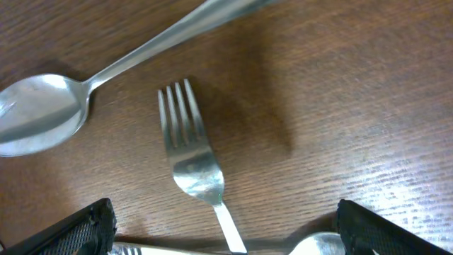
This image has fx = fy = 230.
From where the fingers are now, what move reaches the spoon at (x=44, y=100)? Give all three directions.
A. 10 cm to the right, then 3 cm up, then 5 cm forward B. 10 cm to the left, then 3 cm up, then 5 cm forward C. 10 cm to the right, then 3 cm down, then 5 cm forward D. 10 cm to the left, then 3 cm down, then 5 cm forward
B
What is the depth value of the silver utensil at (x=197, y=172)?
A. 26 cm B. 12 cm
B
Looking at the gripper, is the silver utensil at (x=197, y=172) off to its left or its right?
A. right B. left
B
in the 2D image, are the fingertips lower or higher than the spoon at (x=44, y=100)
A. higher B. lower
B
